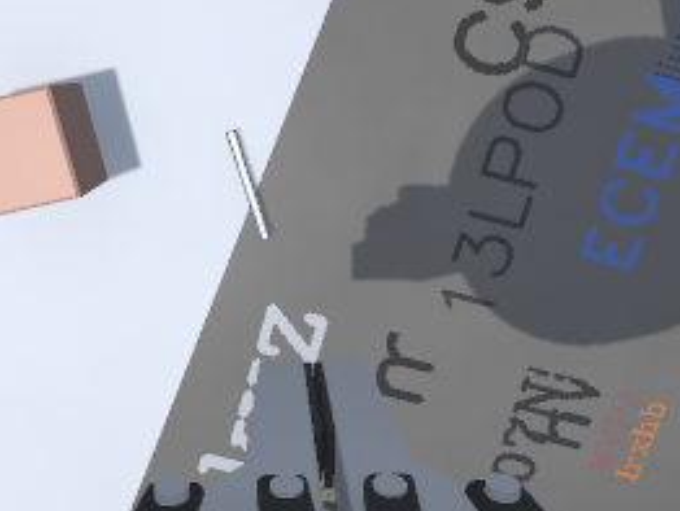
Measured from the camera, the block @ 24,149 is 15.5 cm away.
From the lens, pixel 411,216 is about 19.7 cm away.
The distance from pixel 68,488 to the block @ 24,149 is 11.3 cm.
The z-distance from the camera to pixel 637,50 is 18.9 cm.
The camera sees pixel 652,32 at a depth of 18.8 cm.
